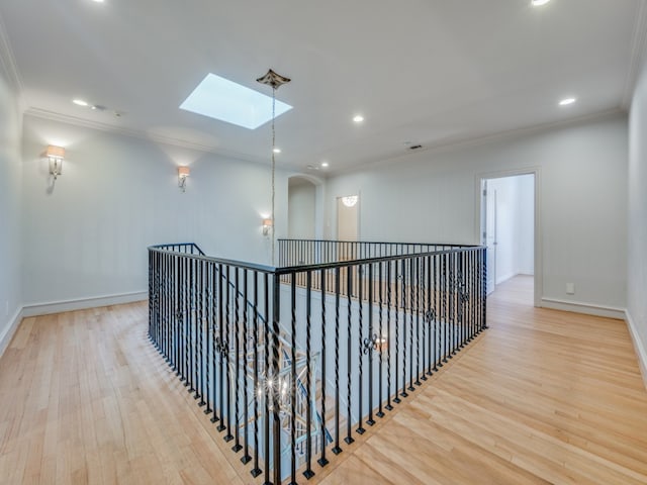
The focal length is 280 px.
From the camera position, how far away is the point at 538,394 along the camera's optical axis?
196 cm

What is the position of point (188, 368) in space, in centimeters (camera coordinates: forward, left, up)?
(224, 110, -102)

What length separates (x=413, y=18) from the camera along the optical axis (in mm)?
2082

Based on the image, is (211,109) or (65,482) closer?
(65,482)

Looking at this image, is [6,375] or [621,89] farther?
[621,89]

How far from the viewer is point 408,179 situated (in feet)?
19.0

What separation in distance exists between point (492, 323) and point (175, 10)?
4.48m

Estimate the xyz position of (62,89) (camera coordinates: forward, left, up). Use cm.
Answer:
(315, 299, 175)

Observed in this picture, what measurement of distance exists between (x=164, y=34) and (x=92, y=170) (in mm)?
2992

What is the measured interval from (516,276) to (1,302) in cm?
941

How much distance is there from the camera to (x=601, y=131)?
3.70m

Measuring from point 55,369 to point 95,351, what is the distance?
371 millimetres

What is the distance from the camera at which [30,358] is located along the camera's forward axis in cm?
253

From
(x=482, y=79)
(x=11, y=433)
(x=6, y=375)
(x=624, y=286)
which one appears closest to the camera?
(x=11, y=433)

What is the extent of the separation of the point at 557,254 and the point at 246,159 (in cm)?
583

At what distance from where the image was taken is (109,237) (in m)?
4.34

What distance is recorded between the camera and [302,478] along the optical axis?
1329 millimetres

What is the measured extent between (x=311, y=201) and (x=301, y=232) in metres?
1.12

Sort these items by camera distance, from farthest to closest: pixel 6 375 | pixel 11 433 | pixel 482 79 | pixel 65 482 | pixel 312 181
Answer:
pixel 312 181, pixel 482 79, pixel 6 375, pixel 11 433, pixel 65 482

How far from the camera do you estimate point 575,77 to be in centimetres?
285

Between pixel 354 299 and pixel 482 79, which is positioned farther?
pixel 354 299

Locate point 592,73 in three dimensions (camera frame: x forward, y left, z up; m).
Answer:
(2.79, -2.72, 1.71)

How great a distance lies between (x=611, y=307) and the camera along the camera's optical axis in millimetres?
3637
